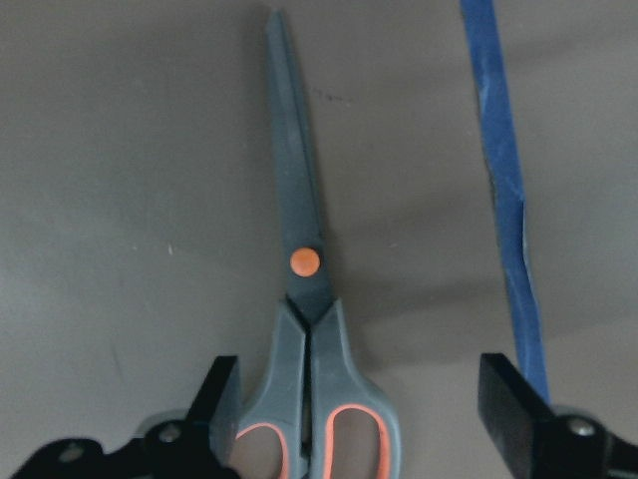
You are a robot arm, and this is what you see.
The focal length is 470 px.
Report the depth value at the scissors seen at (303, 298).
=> 6.5 inches
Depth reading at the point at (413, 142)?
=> 6.1 inches
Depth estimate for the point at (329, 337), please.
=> 6.4 inches
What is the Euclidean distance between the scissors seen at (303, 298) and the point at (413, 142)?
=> 2.6 inches
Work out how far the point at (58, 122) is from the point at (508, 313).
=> 6.7 inches
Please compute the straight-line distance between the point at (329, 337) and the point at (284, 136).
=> 2.8 inches
